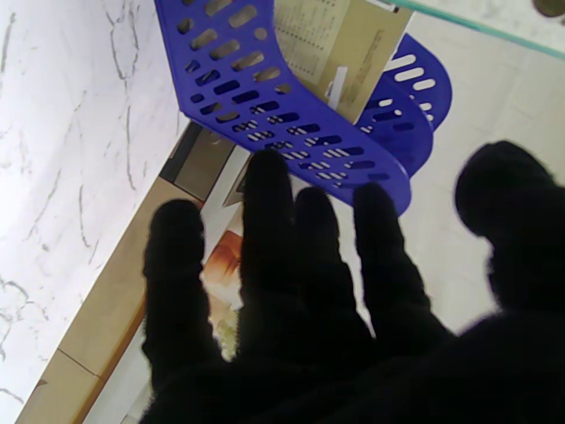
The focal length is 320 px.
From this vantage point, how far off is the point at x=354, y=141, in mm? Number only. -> 290
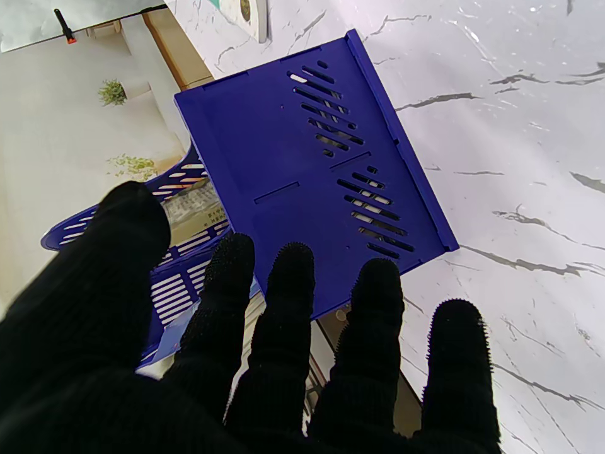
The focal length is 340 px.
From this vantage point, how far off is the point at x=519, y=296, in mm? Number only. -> 202
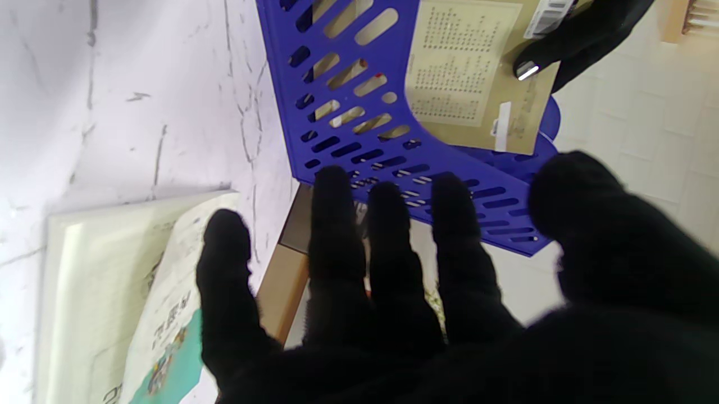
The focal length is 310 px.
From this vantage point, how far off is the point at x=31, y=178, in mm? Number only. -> 138
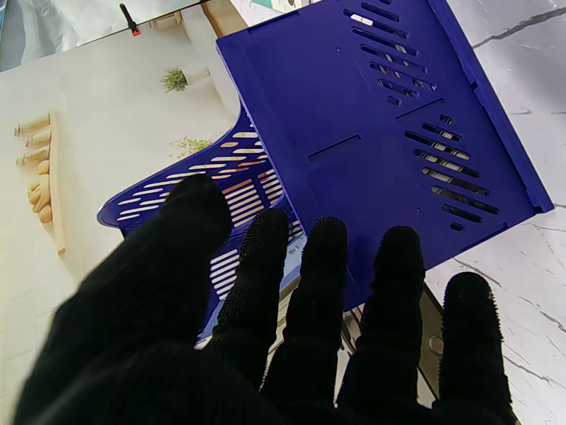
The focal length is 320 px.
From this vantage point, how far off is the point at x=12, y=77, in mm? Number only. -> 984
